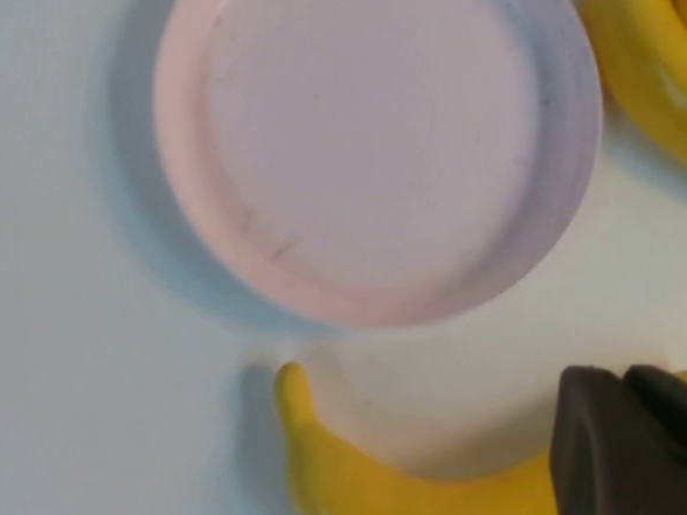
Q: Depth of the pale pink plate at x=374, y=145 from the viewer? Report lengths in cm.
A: 30.6 centimeters
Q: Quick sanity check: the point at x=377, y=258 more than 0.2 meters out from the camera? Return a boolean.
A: true
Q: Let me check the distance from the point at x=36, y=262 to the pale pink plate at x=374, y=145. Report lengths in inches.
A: 5.8 inches
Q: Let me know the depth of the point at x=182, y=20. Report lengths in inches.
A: 12.0 inches
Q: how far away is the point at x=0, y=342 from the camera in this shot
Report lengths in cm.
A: 27.5 centimeters
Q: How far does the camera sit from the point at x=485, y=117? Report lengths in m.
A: 0.309 meters
